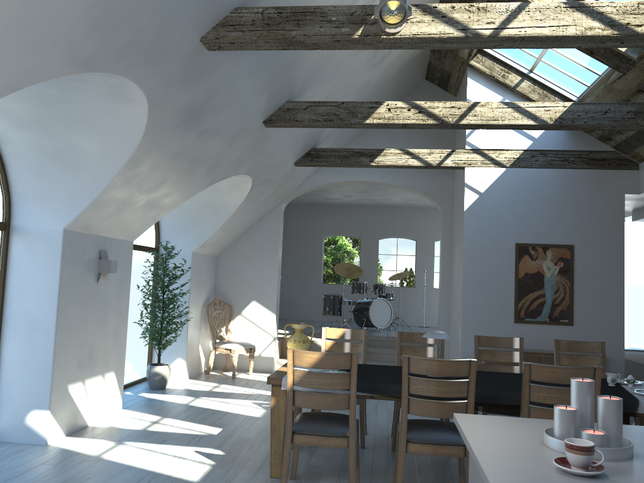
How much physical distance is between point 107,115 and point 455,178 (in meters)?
5.69

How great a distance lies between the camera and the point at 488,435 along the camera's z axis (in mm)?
2163

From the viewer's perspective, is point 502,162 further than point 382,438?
Yes

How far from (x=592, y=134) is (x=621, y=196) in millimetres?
885

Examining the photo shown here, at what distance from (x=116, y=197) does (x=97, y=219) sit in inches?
12.2

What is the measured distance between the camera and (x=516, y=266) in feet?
24.0

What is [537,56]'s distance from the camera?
6948mm

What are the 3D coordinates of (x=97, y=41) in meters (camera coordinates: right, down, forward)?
(-1.30, -1.16, 3.22)

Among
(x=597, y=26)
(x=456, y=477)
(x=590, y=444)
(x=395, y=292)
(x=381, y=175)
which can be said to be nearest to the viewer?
(x=590, y=444)

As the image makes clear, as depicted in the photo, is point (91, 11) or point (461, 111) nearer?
point (91, 11)

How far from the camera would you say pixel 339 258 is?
1417cm

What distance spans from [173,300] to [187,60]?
4.18 meters

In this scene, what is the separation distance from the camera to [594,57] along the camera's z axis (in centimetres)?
573

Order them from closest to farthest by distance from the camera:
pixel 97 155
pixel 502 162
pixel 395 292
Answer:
pixel 97 155, pixel 502 162, pixel 395 292

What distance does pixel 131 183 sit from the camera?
4955 mm

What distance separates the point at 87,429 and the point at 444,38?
4.55 metres

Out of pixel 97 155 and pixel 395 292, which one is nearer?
pixel 97 155

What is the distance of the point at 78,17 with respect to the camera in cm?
298

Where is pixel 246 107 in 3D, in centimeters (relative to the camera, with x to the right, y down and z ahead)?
(-71, -127, 529)

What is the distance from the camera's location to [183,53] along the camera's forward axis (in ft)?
12.8

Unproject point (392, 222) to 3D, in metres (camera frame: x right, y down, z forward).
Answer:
(1.77, -0.48, 13.98)

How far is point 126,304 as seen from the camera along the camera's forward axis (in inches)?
236

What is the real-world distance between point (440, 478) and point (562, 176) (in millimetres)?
4676
